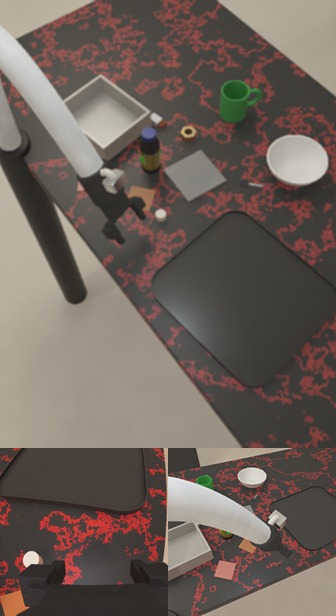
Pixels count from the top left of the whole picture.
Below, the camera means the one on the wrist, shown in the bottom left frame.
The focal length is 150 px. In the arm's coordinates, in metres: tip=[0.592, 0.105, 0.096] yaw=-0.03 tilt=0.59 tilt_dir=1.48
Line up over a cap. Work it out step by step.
Cap: at (32, 558)
Where the gripper would land: (96, 574)
Error right in the picture ≈ -0.077 m
Error up in the picture ≈ 0.014 m
Picture right, in the arm's axes = (cos(yaw), sin(yaw)) = (cos(-0.03), sin(-0.03)) = (1.000, -0.030)
Picture up, in the arm's axes = (-sin(yaw), cos(yaw)) = (0.030, 1.000)
Move = error right × picture right + error up × picture up = -0.077 × (1.000, -0.030) + 0.014 × (0.030, 1.000) = (-0.077, 0.016) m
New position = tip + move = (0.592, 0.105) + (-0.077, 0.016) = (0.515, 0.121) m
Distance to move = √((-0.077)² + 0.016²) = 0.079 m
Lined up before moving (within 0.02 m)? 0.079 ≥ 0.02, so no
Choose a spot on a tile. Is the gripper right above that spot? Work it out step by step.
Tile: at (13, 603)
Where the gripper would land: (96, 574)
Error right in the picture ≈ -0.107 m
Error up in the picture ≈ -0.045 m
Picture right, in the arm's axes = (cos(yaw), sin(yaw)) = (cos(-0.03), sin(-0.03)) = (1.000, -0.030)
Picture up, in the arm's axes = (-sin(yaw), cos(yaw)) = (0.030, 1.000)
Move = error right × picture right + error up × picture up = -0.107 × (1.000, -0.030) + (-0.045) × (0.030, 1.000) = (-0.108, -0.042) m
New position = tip + move = (0.592, 0.105) + (-0.108, -0.042) = (0.484, 0.063) m
Distance to move = √((-0.108)² + (-0.042)²) = 0.116 m
Lined up (within 0.02 m)? 0.116 ≥ 0.02, so no
